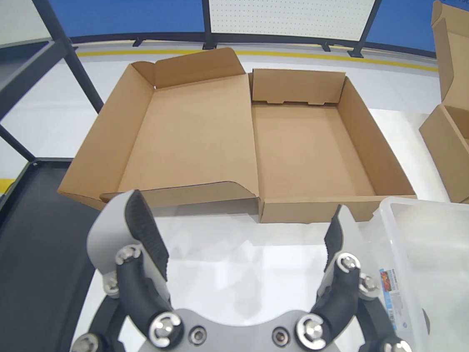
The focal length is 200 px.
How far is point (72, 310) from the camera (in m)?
0.25
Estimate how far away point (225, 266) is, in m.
0.27
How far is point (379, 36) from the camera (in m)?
1.38
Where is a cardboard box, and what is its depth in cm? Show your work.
Pixel: (175, 132)
Edge pixels: (95, 122), (389, 147)
Size in the image = √((389 - 95)² + (147 - 122)²) = 295 px
Real size ≈ 46.0 cm
Depth = focal length × real size / size in the image = 200 × 46.0 / 295 = 31.2 cm
